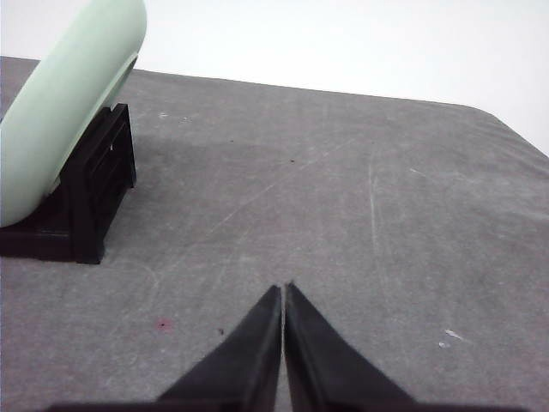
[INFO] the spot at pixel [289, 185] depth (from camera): 40.6 cm
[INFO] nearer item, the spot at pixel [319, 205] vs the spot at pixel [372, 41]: The spot at pixel [319, 205]
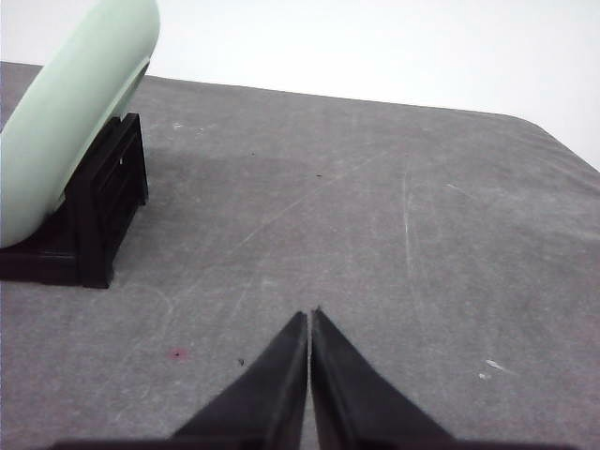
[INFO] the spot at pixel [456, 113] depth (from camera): 69.2 cm
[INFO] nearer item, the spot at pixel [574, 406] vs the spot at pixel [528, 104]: The spot at pixel [574, 406]
